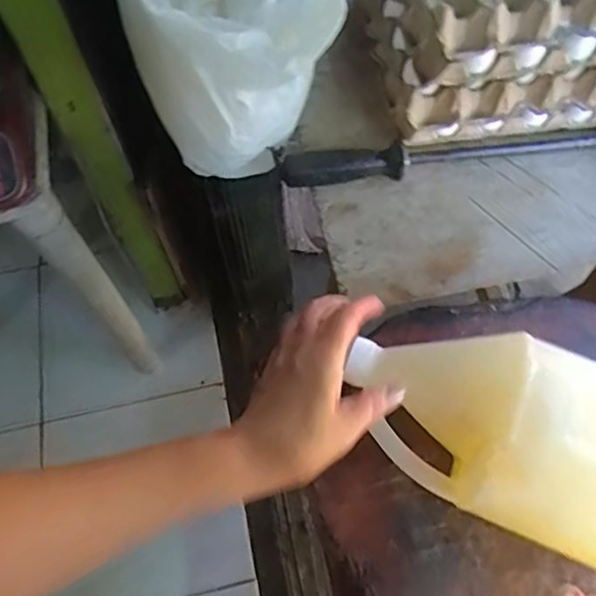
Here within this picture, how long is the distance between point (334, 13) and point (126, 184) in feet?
2.10

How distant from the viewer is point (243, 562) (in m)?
1.21

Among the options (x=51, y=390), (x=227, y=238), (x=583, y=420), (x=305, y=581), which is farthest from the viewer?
(x=51, y=390)

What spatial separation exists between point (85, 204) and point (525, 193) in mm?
1198

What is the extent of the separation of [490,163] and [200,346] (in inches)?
35.25

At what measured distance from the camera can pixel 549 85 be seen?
0.59 m

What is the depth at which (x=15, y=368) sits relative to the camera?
1413 mm

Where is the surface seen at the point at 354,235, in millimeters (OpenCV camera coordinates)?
(57, -63, 601)

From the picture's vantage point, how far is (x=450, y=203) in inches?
24.16

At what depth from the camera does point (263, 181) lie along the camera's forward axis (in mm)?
1017

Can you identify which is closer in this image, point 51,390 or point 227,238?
point 227,238

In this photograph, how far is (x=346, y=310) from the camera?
0.45 metres

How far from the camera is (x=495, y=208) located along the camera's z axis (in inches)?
24.22

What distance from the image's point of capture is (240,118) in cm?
53.5

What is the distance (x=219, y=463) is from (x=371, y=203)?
1.068 ft

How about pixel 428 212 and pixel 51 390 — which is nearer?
pixel 428 212

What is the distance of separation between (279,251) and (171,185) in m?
0.27

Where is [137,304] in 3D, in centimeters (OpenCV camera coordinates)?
(-37.3, 1.2, 144.1)

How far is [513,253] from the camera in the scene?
0.59 metres

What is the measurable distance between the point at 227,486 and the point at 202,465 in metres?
0.02

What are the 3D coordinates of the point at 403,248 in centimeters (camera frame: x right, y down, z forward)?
(10.4, -5.0, 59.5)

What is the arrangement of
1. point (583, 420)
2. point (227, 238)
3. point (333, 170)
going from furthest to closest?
point (227, 238) > point (333, 170) > point (583, 420)
